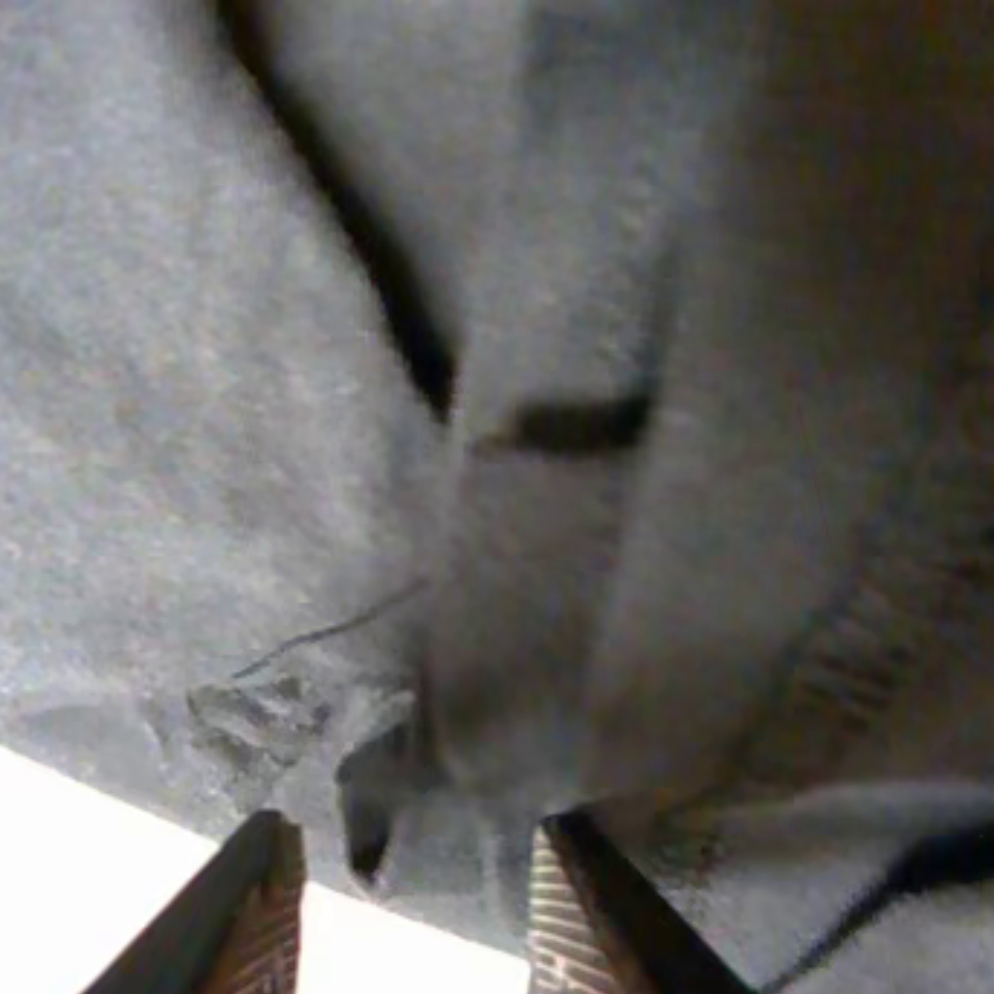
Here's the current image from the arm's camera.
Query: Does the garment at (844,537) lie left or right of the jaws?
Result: Right.
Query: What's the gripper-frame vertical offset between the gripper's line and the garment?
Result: 32 mm up.
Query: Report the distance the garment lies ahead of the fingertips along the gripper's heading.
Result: 9 mm.
